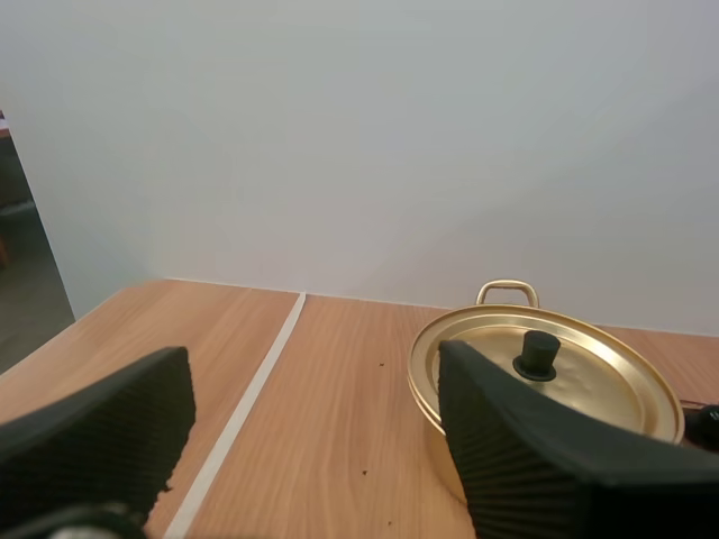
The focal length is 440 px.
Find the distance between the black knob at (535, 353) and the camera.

274 millimetres

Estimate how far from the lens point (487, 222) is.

463 millimetres

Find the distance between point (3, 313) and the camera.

1653 millimetres

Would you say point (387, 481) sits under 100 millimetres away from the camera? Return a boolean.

False

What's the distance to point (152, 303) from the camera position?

499 millimetres

